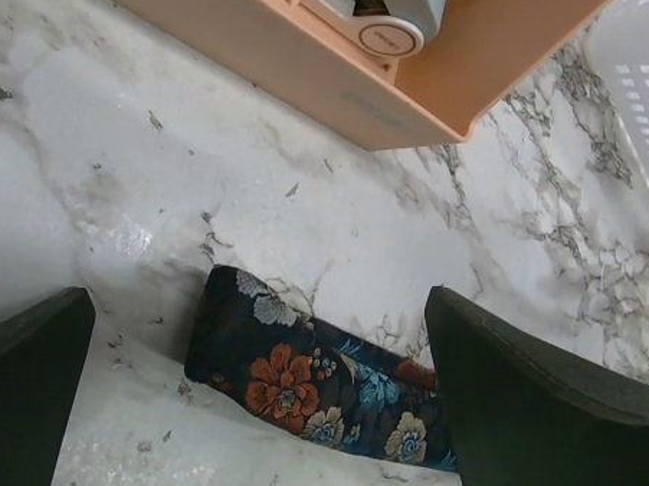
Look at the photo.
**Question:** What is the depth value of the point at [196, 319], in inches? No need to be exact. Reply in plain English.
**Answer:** The distance from the camera to the point at [196, 319] is 6 in.

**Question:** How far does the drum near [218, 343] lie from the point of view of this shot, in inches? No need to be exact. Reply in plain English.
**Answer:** I can't see the drum here.

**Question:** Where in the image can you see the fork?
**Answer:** I can't spot any fork.

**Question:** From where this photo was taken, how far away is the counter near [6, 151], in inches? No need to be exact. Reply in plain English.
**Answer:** The distance from the camera to the counter near [6, 151] is 5 in.

